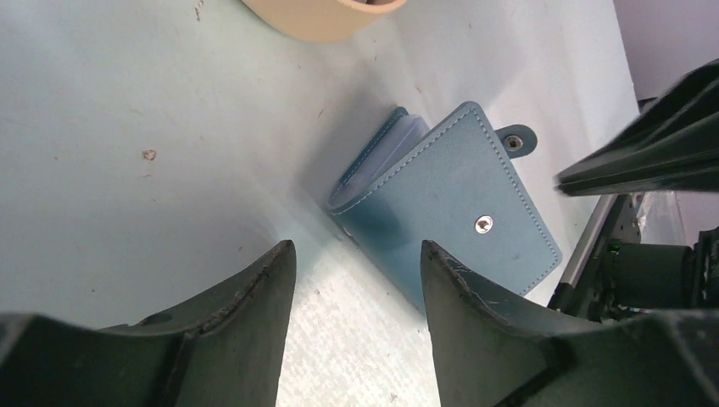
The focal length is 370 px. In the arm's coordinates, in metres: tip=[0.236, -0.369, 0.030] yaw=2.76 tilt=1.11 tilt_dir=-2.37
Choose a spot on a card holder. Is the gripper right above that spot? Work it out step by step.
Card holder: at (430, 186)
Where the gripper would land: (326, 246)
Offset right in the picture ≈ 0.025 m
Offset up in the picture ≈ 0.025 m
Picture right, in the arm's axes = (cos(yaw), sin(yaw)) = (cos(2.76), sin(2.76)) = (-0.928, 0.372)
Picture up, in the arm's axes = (-sin(yaw), cos(yaw)) = (-0.372, -0.928)
Move = offset right · picture right + offset up · picture up = 0.025 · (-0.928, 0.372) + 0.025 · (-0.372, -0.928) = (-0.033, -0.014) m
Goal = tip + move = (0.236, -0.369) + (-0.033, -0.014) = (0.203, -0.383) m
Length of the move = √((-0.033)² + (-0.014)²) = 0.036 m
Lined up (within 0.02 m)? 0.036 ≥ 0.02, so no
